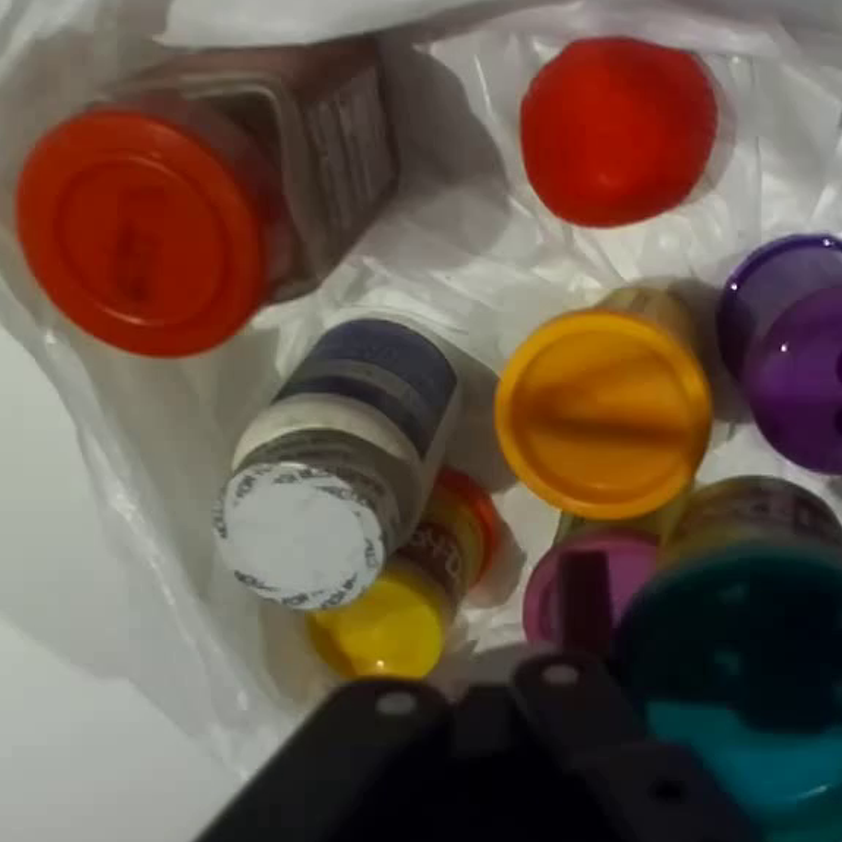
Input: Before I do anything, I need to know how wide the orange-lidded cup at (604, 393) is.
A: 13 centimetres
B: 5 centimetres
C: 3 centimetres
D: 8 centimetres
Output: B
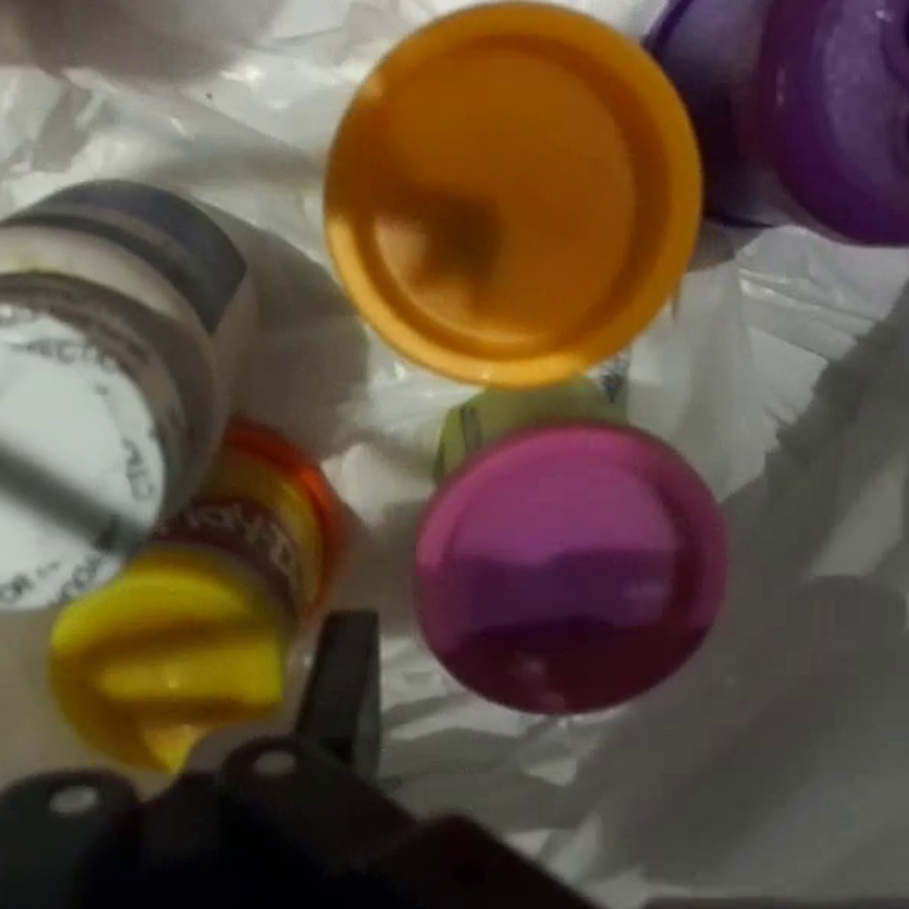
Input: Before I do anything, I need to know how wide the purple cup at (570, 533) is.
A: 8 centimetres
B: 5 centimetres
C: 3 centimetres
Output: B
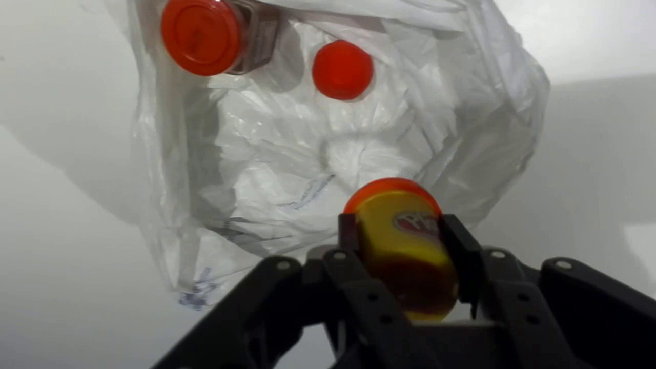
Input: Before I do anything, I need to know how wide the red lid at (342, 68) is.
A: 17 centimetres
B: 9 centimetres
C: 35 centimetres
D: 4 centimetres
Output: D
